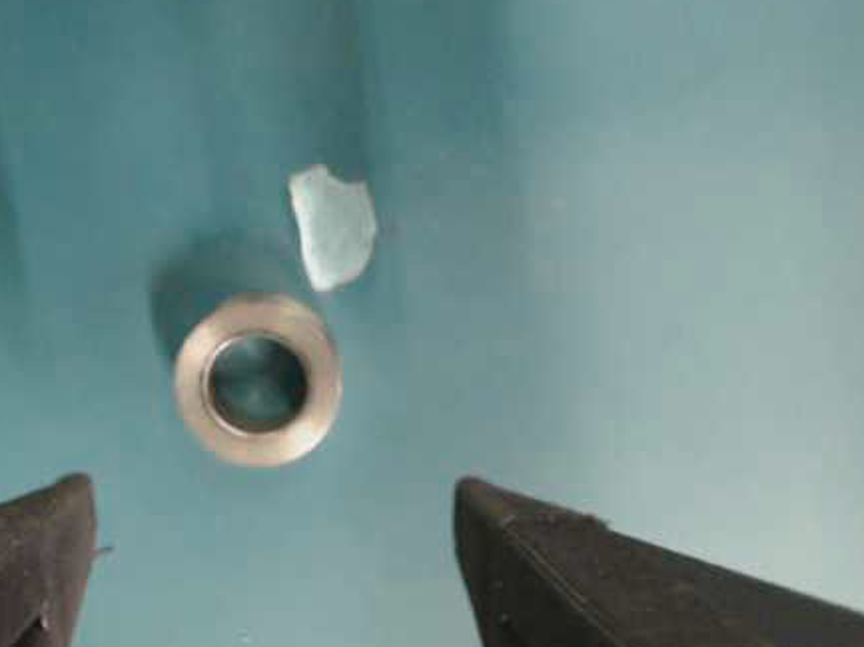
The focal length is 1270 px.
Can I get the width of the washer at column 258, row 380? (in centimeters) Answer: 2.4
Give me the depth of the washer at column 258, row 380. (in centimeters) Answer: 19.2
